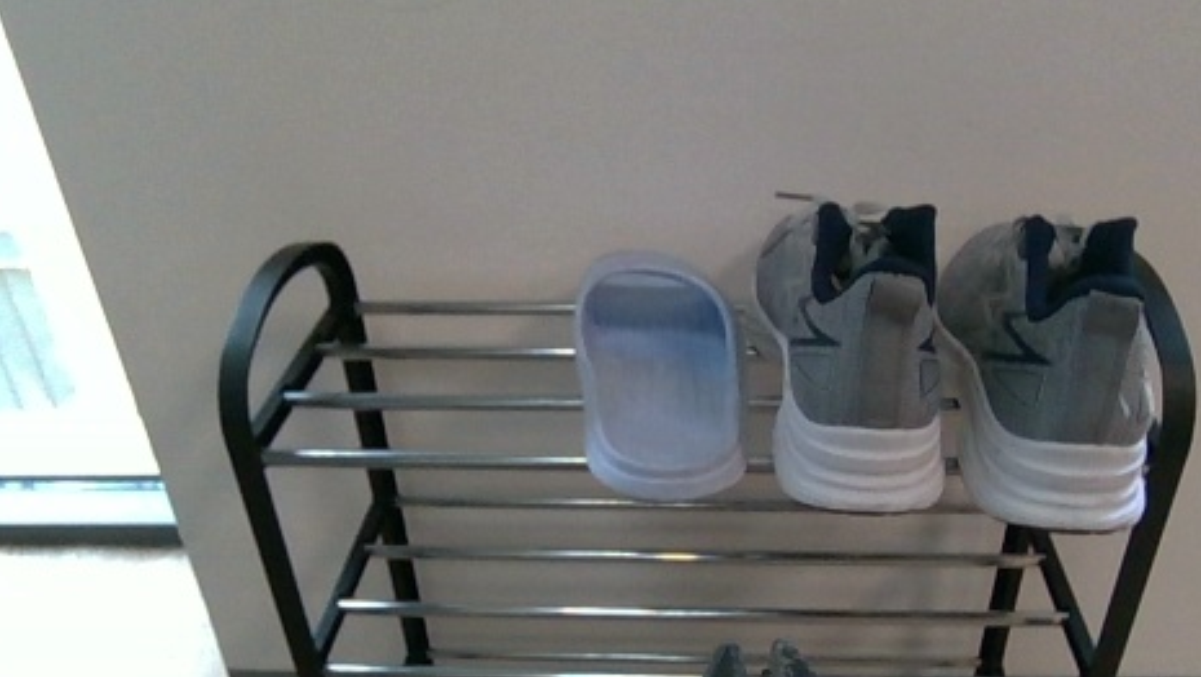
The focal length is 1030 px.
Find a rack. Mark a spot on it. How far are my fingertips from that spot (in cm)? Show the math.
Where the fingertips would meet: at (755, 674), depth ≈ 10.0 cm
Rack: at (391, 554), depth ≈ 72.0 cm
Ahead = object depth − fingertip depth = 72.0 − 10.0 = 62.0 cm
Right of the fingertips ≈ -20.6 cm
Down from the fingertips ≈ 5.5 cm
Straight-line distance = √(ahead² + right² + down²) = √(62.0² + (-20.6)² + 5.5²) = 65.6 cm
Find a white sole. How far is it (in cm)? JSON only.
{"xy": [1044, 484], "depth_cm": 45.2}
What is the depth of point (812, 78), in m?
0.607
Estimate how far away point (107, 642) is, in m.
1.194
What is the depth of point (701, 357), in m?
0.583
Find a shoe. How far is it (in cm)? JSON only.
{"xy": [1049, 347], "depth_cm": 43.7}
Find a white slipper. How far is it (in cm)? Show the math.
Location: (659, 347)
Edges: (582, 380), (739, 372)
Span in pixels = √((739 − 582)² + (380 − 372)²) = 157 px
Real span ≈ 8.6 cm
Distance from the camera = focal length × real span / span in pixels = 1030 × 8.6 / 157 = 56.4 cm
